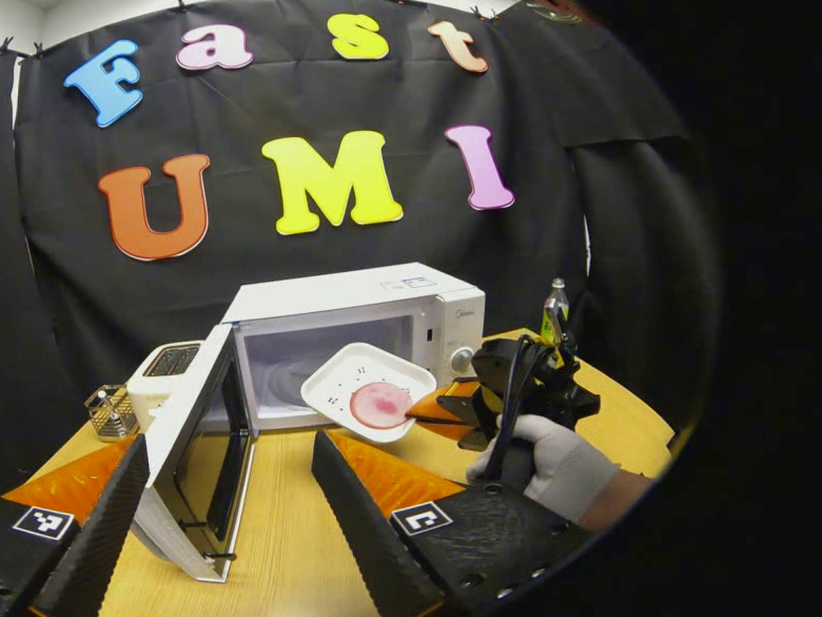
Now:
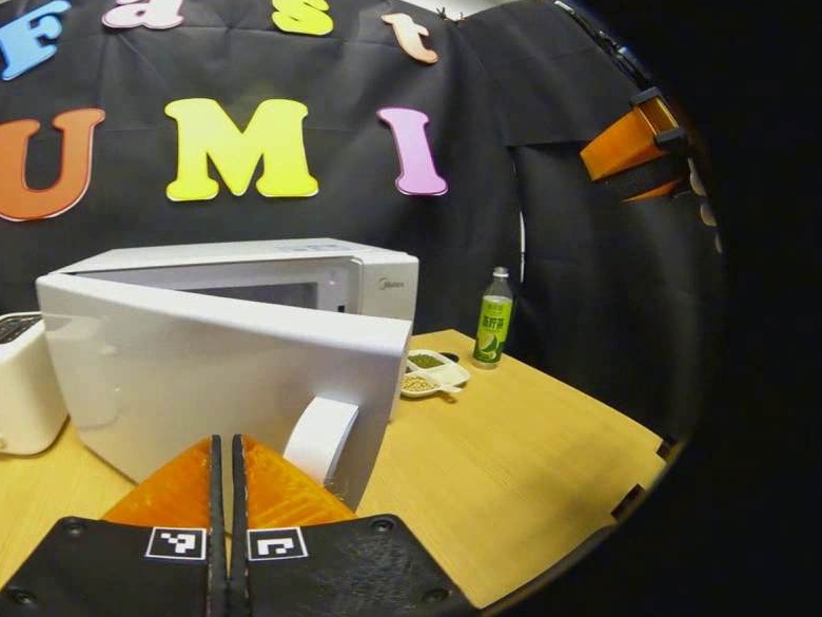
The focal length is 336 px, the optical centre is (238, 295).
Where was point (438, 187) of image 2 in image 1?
[506, 199]
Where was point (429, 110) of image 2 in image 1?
[489, 123]
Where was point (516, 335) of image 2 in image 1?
[584, 328]
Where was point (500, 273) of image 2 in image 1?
[557, 284]
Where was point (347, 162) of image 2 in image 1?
[425, 185]
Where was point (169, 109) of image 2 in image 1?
[265, 150]
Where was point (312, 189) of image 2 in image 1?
[398, 213]
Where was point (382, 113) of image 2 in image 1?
[449, 133]
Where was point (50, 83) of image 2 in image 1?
[147, 130]
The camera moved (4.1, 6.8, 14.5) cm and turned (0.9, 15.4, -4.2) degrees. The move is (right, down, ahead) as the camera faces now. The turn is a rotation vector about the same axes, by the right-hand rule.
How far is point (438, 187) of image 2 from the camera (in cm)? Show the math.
In image 1: (506, 199)
Lens distortion: too large to triangulate
Depth by eye ≈ 72.9 cm
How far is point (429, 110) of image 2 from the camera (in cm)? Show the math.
In image 1: (489, 123)
Lens distortion: too large to triangulate
Depth by eye ≈ 69.7 cm
